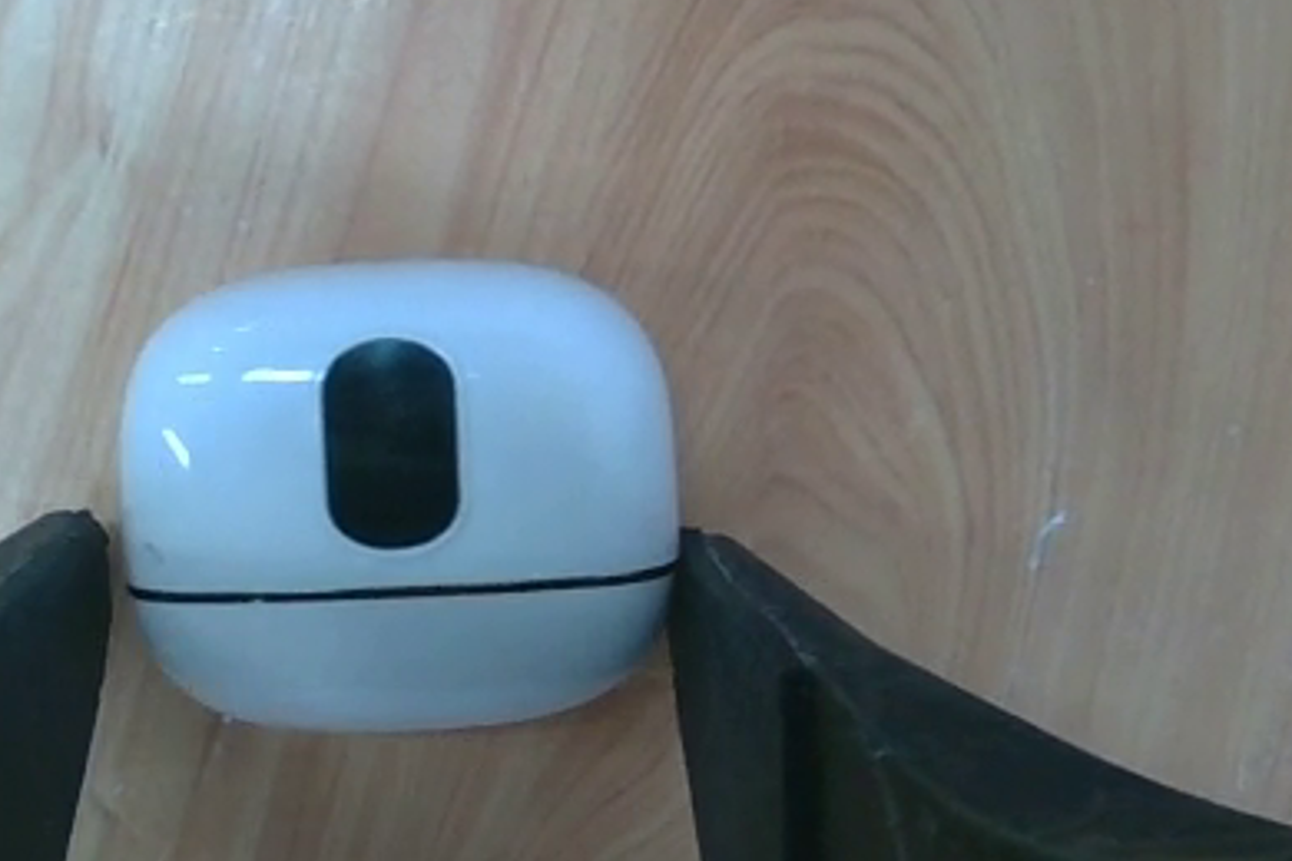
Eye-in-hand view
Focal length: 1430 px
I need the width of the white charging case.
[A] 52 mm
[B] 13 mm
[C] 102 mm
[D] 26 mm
A
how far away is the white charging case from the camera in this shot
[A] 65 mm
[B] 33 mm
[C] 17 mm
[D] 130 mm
D
